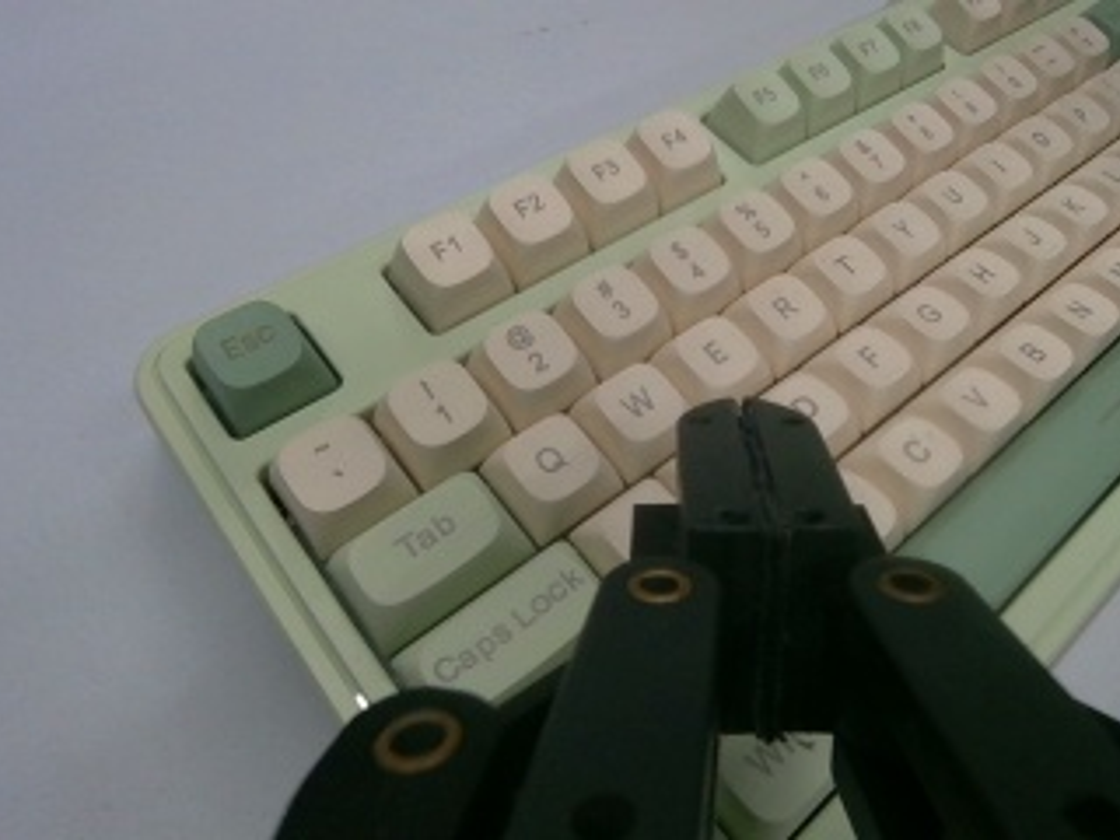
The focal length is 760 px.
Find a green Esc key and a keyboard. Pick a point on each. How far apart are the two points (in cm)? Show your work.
Green Esc key: at (264, 372), depth ≈ 12.5 cm
Keyboard: at (911, 239), depth ≈ 16.5 cm
Gap in the image plane ≈ 12.4 cm
Depth gap = 16.5 − 12.5 = 4.0 cm
Straight-line distance = √(gap in the image plane² + depth gap²) = √(12.4² + 4.0²) = 13.0 cm
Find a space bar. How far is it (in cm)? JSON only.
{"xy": [1009, 516], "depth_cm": 13.3}
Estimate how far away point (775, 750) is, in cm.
9.8
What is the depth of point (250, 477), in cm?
12.3
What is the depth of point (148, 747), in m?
0.13
